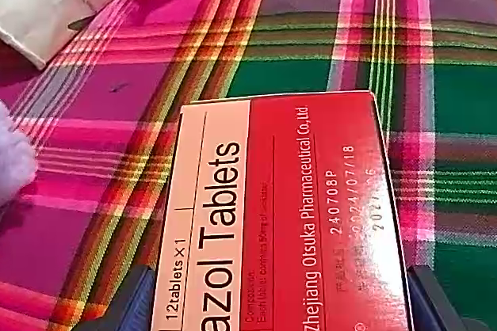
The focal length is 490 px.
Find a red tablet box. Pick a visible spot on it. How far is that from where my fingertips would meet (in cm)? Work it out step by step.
Where the fingertips would meet: at (277, 292), depth ≈ 12.9 cm
Red tablet box: at (286, 304), depth ≈ 10.2 cm
Forward = object depth − fingertip depth = 10.2 − 12.9 = -2.7 cm
Right of the fingertips ≈ 0.2 cm
Down from the fingertips ≈ -0.5 cm
Straight-line distance = √(forward² + right² + down²) = √((-2.7)² + 0.2² + (-0.5)²) = 2.8 cm
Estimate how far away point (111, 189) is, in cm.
15.2
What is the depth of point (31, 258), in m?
0.14
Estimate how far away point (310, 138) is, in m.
0.13
